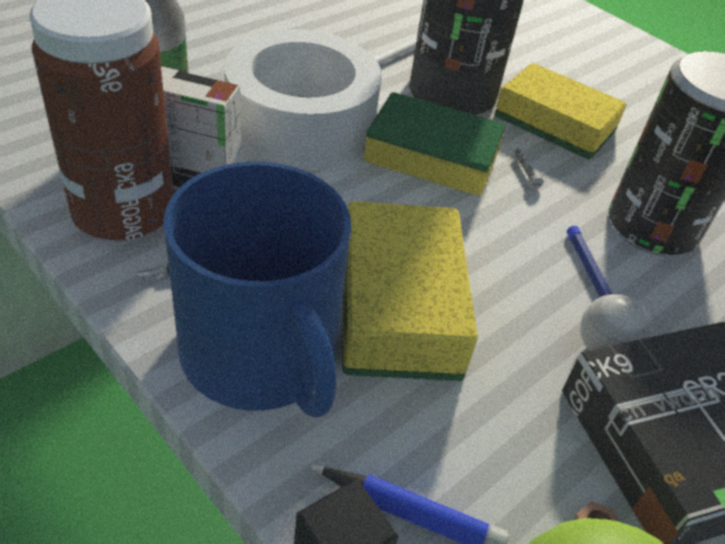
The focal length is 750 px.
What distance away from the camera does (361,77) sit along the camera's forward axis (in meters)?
0.547

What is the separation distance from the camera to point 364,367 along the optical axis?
1.358 ft

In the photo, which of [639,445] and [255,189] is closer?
[639,445]

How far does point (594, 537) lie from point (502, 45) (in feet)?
1.304

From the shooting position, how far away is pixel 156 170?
0.448m

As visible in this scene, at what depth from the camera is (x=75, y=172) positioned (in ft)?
1.418

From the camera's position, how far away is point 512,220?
52.8cm

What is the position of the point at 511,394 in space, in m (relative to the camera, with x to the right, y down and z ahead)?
(0.083, 0.069, 0.422)

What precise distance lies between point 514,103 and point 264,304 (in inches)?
13.45

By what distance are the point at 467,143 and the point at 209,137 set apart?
18.3cm

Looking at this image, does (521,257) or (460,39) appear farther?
(460,39)

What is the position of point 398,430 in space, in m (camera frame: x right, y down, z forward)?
(0.019, 0.083, 0.399)

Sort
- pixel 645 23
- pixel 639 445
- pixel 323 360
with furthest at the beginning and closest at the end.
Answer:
pixel 645 23 → pixel 639 445 → pixel 323 360

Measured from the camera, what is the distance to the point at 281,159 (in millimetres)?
537

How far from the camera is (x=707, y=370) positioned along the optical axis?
0.401 metres

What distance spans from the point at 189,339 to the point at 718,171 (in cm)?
33.0

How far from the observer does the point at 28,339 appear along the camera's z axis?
1.114 meters
